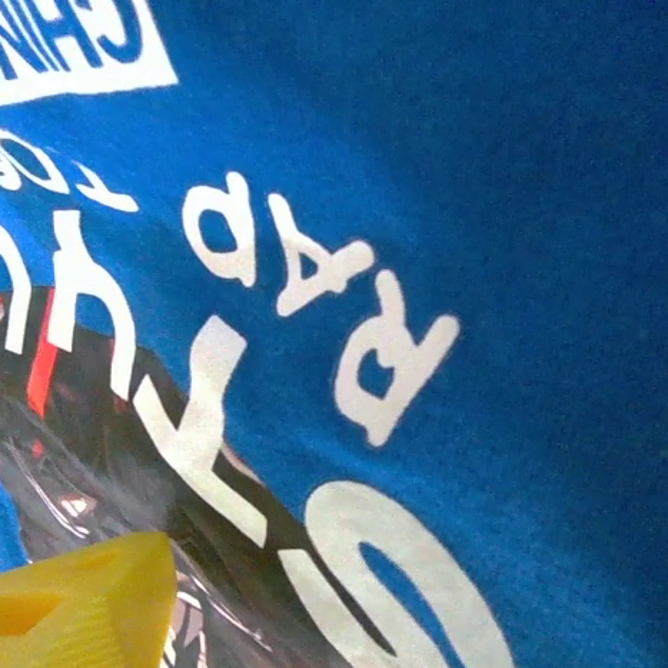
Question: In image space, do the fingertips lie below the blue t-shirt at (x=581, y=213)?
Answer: yes

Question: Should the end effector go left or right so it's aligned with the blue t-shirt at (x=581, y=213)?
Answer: right

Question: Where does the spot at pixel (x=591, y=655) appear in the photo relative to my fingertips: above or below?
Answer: below

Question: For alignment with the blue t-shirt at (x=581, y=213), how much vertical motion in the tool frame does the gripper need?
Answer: up by 58 millimeters

